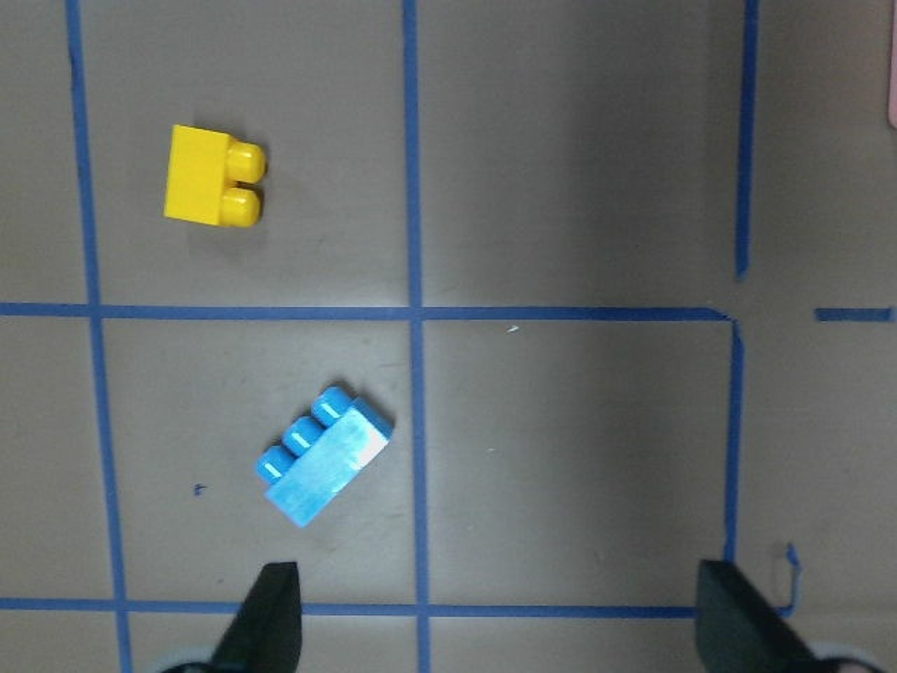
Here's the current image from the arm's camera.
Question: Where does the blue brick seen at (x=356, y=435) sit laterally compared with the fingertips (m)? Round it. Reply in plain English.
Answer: The left/right displacement of the blue brick seen at (x=356, y=435) relative to the tool tip is 0.08 m to the left.

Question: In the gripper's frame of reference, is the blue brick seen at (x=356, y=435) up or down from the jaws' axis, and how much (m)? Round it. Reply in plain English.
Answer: The up/down move of the end effector in its own frame that lines it up with the blue brick seen at (x=356, y=435) is 0.05 m down.

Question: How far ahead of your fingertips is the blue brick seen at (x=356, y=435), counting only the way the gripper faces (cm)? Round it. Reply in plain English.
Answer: The forward distance from the fingertips along the approach axis to the blue brick seen at (x=356, y=435) is 30 cm.

